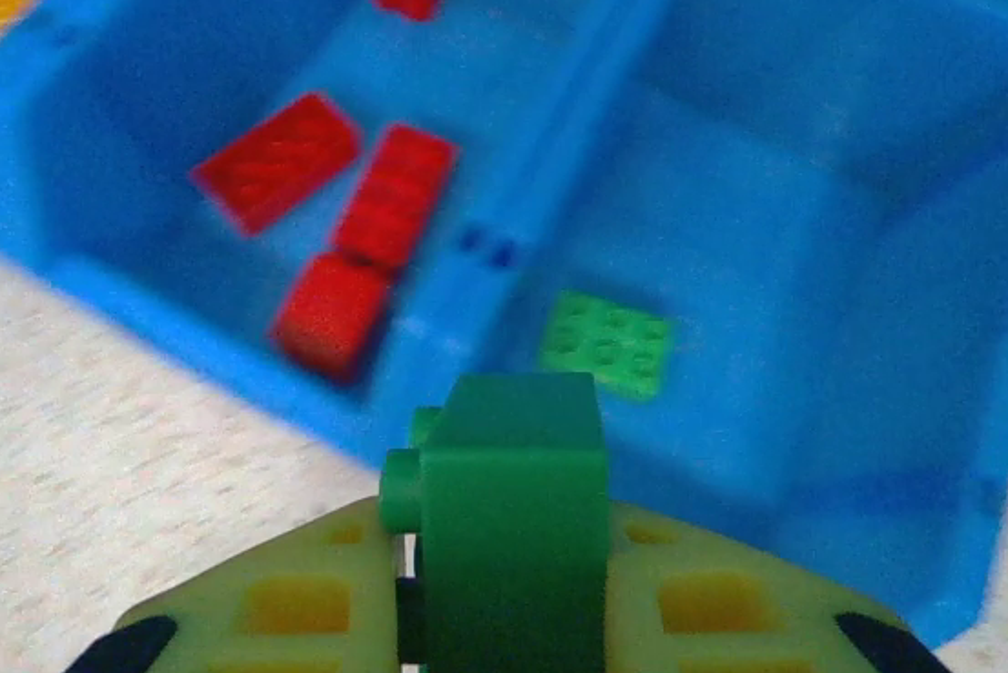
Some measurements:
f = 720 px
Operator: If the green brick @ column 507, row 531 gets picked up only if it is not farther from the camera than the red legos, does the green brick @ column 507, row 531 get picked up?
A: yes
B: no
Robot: A
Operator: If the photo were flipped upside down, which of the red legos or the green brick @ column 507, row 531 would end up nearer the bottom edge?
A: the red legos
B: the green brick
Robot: A
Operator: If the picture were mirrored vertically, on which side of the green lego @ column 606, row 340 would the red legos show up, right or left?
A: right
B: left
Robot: B
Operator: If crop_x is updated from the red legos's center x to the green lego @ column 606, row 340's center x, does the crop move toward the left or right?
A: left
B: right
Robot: B
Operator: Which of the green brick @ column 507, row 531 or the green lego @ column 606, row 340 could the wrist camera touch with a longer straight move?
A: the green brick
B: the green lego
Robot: B
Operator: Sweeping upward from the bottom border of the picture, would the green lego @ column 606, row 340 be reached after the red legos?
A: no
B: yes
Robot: A
